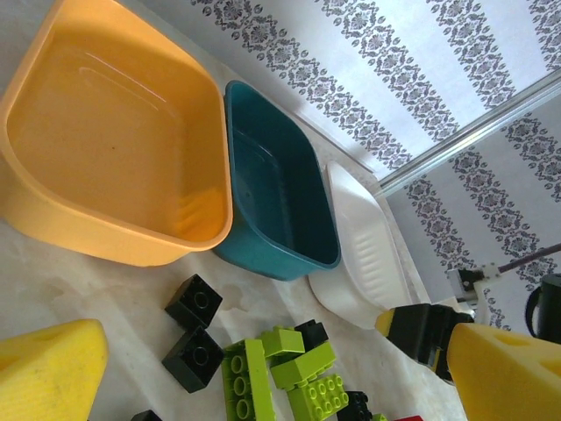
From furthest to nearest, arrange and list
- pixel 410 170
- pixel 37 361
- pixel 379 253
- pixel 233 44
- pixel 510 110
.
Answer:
pixel 410 170 → pixel 510 110 → pixel 233 44 → pixel 379 253 → pixel 37 361

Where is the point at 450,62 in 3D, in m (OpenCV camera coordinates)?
(0.362, -0.311, 0.705)

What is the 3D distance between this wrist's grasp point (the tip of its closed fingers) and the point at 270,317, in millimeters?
269

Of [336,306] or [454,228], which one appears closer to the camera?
[336,306]

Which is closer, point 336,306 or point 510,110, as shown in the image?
point 336,306

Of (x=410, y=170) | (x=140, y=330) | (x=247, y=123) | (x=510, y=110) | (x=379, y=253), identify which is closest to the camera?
(x=140, y=330)

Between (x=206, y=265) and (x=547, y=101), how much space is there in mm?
883

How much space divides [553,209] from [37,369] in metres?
0.91

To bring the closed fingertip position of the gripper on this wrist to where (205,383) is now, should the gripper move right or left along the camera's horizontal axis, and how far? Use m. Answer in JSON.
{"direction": "left", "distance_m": 0.048}

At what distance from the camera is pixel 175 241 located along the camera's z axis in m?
0.23

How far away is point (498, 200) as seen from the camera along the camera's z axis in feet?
2.61

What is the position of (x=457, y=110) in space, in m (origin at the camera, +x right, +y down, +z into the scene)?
(0.440, -0.247, 0.824)

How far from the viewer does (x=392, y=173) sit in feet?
3.21

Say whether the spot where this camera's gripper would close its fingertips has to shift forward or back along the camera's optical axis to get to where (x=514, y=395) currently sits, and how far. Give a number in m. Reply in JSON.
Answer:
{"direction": "back", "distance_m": 0.024}

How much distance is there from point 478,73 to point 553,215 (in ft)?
1.11

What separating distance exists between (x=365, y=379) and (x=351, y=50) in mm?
557

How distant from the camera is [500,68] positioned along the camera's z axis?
2.426 feet

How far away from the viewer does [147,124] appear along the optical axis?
35.7 centimetres

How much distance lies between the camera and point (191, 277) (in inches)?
11.01

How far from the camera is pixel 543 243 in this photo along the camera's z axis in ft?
2.33

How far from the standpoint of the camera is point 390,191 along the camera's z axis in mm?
988

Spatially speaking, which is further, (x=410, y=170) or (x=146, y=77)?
(x=410, y=170)

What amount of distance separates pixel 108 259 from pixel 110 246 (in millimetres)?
26

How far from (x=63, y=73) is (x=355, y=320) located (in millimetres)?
415

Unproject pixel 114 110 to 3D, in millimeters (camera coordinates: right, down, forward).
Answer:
(-156, -100, 333)

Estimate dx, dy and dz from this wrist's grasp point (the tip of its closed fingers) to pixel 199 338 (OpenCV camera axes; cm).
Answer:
(-5.6, 5.8, 15.9)

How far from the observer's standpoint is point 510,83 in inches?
30.73
